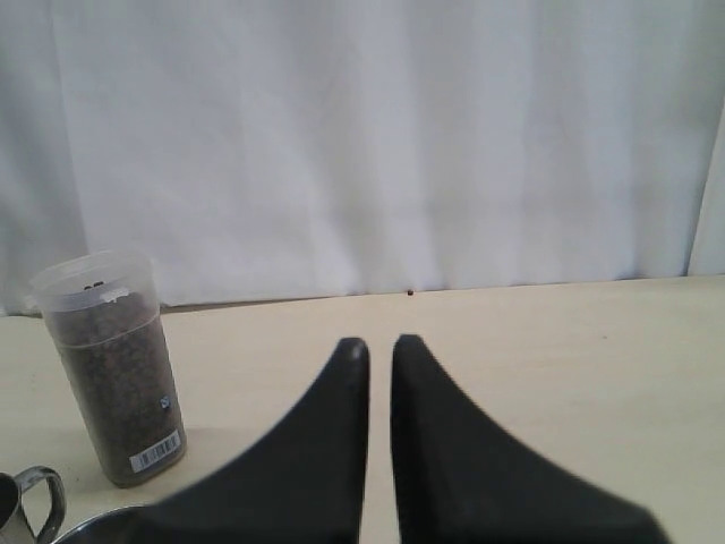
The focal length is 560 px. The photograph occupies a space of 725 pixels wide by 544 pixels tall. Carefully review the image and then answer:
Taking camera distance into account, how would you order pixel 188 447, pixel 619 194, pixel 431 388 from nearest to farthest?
1. pixel 431 388
2. pixel 188 447
3. pixel 619 194

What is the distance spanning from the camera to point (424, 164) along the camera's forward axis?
0.67 metres

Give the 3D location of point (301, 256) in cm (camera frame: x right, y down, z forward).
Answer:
(-7.7, 0.9, 71.8)

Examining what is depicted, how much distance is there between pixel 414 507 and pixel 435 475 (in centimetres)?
2.2

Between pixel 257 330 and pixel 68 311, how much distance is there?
30.4 cm

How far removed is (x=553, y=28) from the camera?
2.016ft

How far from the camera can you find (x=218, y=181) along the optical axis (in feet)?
2.23

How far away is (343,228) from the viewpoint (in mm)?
703

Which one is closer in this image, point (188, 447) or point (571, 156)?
point (188, 447)

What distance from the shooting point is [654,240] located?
27.88 inches

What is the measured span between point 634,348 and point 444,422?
21.73 inches

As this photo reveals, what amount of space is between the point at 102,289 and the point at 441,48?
43.5cm

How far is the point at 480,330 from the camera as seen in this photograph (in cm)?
62.4

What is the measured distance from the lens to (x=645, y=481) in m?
0.40

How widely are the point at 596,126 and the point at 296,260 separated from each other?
39.6cm

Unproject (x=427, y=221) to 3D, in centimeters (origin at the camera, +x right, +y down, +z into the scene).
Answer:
(8.3, -3.6, 69.9)

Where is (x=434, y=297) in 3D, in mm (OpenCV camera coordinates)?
(94, 61, 714)

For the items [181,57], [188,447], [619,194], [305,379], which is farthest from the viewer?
[619,194]

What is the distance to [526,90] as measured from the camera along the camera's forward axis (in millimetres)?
639

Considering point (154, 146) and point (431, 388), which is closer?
point (431, 388)

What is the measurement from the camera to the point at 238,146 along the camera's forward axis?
2.178ft

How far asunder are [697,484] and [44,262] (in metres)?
0.73

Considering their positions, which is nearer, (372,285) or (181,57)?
(181,57)
